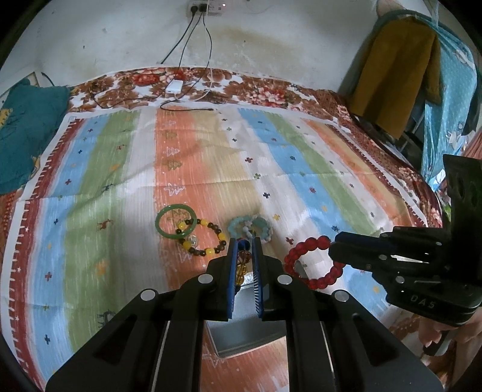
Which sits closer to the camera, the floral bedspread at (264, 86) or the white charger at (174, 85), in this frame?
Measured from the camera, the closer of the floral bedspread at (264, 86) and the white charger at (174, 85) is the white charger.
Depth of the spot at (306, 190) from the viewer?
The spot at (306, 190) has a depth from the camera of 452 mm.
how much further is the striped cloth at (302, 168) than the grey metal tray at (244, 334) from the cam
The depth gap between the grey metal tray at (244, 334) and the farther striped cloth at (302, 168) is 300 mm.
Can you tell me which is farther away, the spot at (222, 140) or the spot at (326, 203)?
Looking at the spot at (222, 140) and the spot at (326, 203), the one further back is the spot at (222, 140).
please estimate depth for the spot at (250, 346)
The spot at (250, 346) sits 189 mm from the camera.
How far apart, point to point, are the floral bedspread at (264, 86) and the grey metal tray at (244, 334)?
Between the floral bedspread at (264, 86) and the grey metal tray at (244, 334), the distance is 1053 mm.
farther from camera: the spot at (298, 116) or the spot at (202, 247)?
From the camera's viewpoint, the farther of the spot at (298, 116) and the spot at (202, 247) is the spot at (298, 116).
